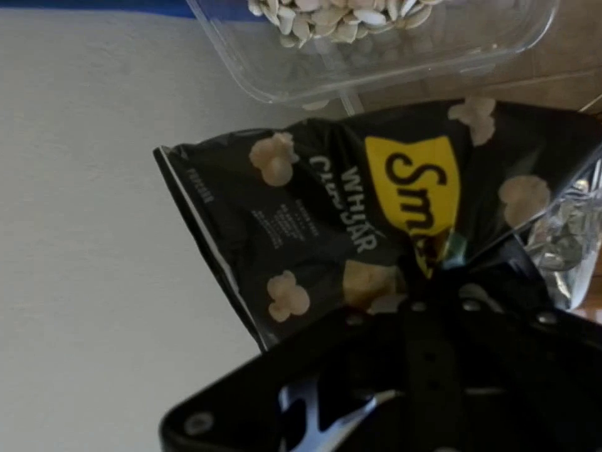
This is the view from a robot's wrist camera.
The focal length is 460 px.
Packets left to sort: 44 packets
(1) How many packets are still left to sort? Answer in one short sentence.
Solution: There are 44 packets left to sort.
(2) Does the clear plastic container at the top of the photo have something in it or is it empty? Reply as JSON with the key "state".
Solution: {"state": "has something in it"}
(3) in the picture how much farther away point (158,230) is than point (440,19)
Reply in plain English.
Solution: It's 48.9 centimeters deeper.
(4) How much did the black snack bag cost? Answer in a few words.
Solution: Can't tell from the photo.
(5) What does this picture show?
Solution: A black robotic gripper is at a black popcorn bag with a yellow logo, near a clear plastic container of pale seeds and some shiny silver material, beside a plain pale surface.
